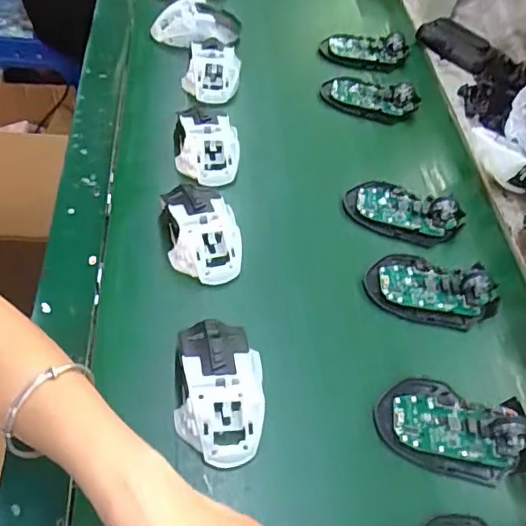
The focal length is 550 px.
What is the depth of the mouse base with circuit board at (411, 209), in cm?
54.6
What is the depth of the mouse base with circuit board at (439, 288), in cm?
49.3
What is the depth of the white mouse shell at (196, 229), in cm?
50.4
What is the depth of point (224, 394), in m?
0.393
